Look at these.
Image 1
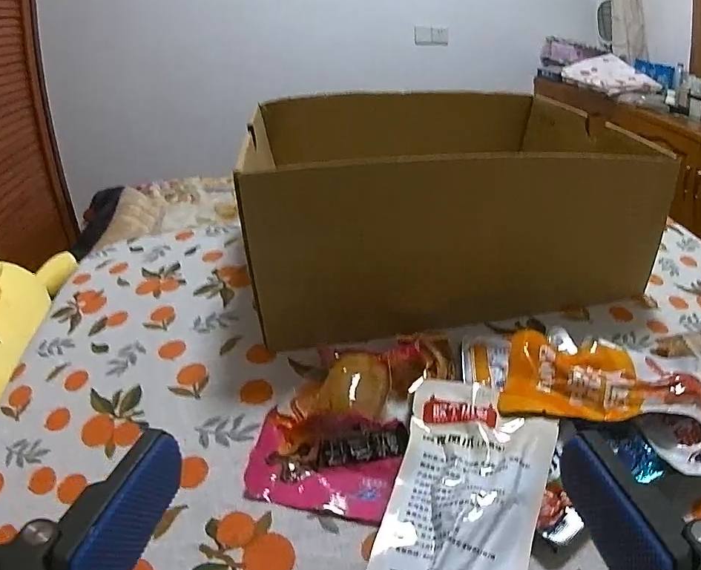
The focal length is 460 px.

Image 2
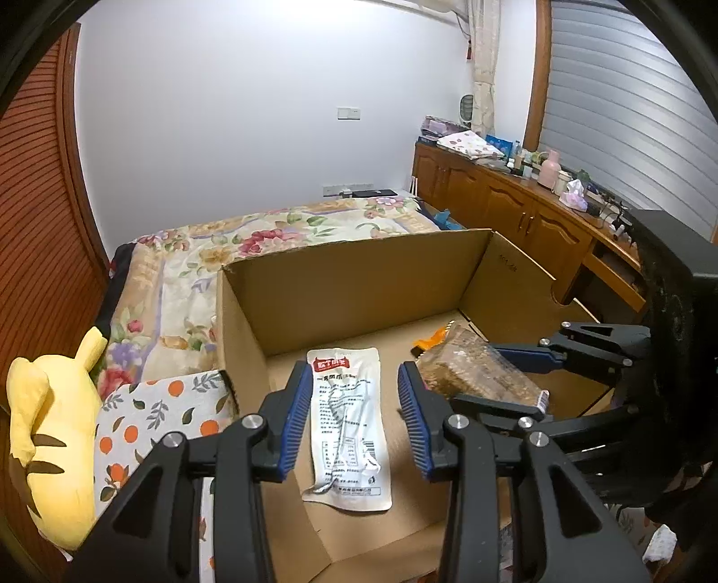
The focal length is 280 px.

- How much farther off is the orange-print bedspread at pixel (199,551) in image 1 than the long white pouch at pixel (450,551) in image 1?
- By about 23 millimeters.
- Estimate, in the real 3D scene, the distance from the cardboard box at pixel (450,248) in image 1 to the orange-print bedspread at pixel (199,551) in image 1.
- Estimated: 214 millimeters.
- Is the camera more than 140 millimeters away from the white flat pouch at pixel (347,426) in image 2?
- yep
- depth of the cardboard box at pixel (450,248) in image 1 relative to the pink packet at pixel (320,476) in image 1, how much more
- Depth difference is 60 millimeters.
